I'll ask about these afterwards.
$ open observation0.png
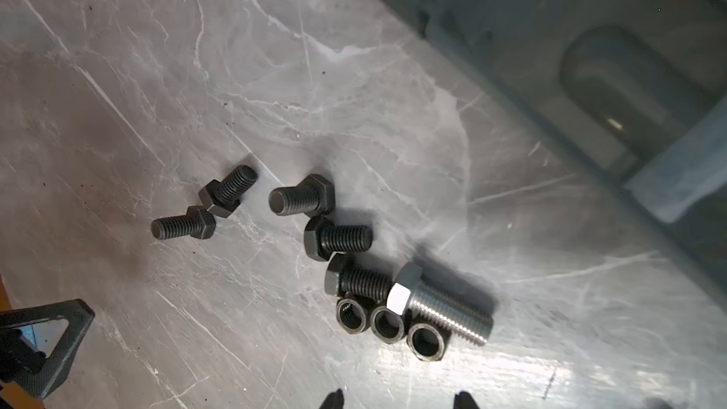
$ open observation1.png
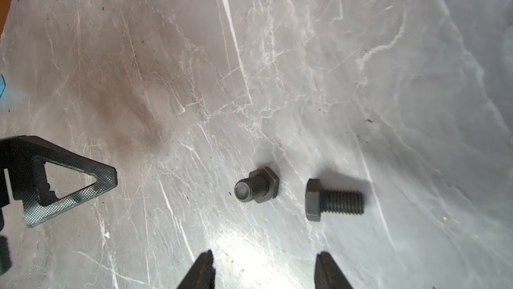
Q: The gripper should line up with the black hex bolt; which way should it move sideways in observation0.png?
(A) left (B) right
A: (A) left
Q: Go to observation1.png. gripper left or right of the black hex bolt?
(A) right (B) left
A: (B) left
